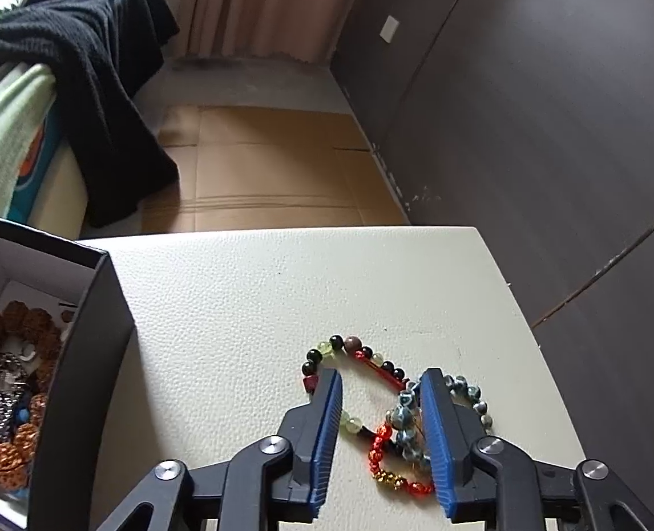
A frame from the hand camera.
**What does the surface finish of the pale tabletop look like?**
It has a slightly bumpy, leather-like texture.

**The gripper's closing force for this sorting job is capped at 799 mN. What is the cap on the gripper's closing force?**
799 mN

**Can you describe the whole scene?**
Two dark gripper fingers with blue ridged inner faces reach over a pale tabletop where beaded bracelets lie. An open dark box holding brown beads and other jewelry stands at the left. Beyond the table are flattened cardboard on the floor, a dark cloth hanging down and a dark wall or panel on the right.

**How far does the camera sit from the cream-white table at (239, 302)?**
The distance between the lens and the cream-white table at (239, 302) is 188 millimetres.

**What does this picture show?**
A two-fingered gripper is positioned over beaded bracelets on a light table, beside an open box of jewelry.

